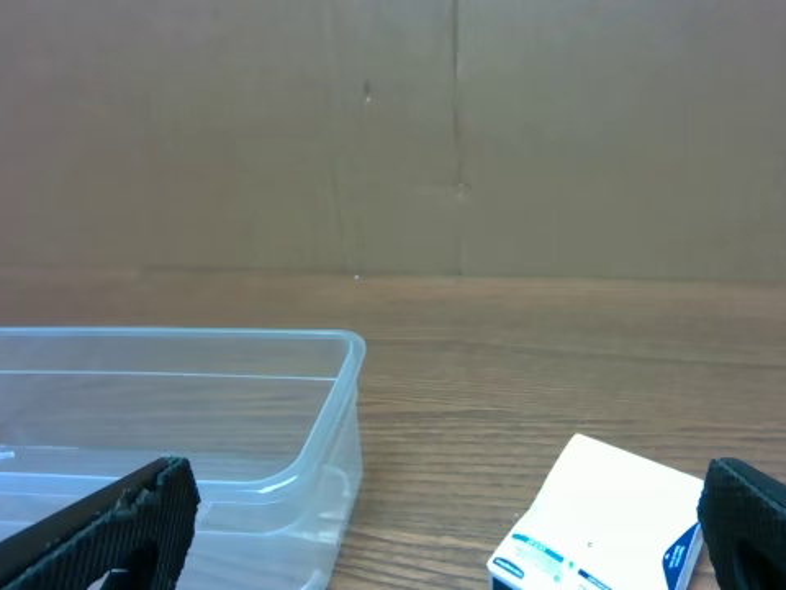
left or right from the jaws to the container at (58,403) ... left
forward reach from the jaw tips to the container (inches) ... 9.5
